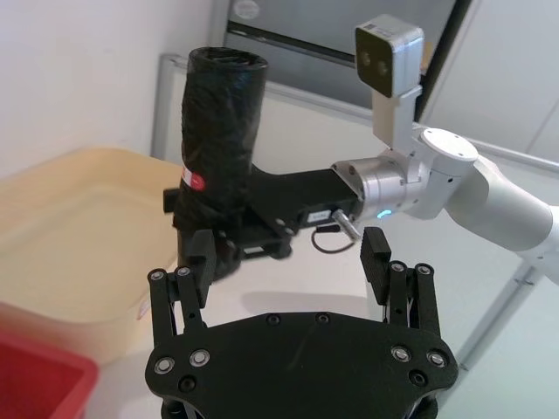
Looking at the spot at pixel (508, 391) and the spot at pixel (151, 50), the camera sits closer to the spot at pixel (151, 50).
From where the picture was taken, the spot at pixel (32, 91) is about four hundred forty-three millimetres away.
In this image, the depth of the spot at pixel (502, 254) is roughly eight hundred thirty-five millimetres.
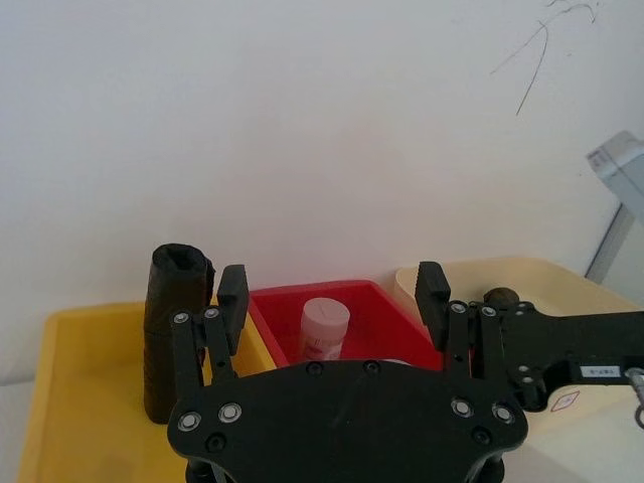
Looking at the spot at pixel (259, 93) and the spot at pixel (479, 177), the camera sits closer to the spot at pixel (259, 93).
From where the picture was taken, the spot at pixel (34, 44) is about two hundred eighty-one millimetres away.
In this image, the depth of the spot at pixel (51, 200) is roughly three hundred thirty-three millimetres.
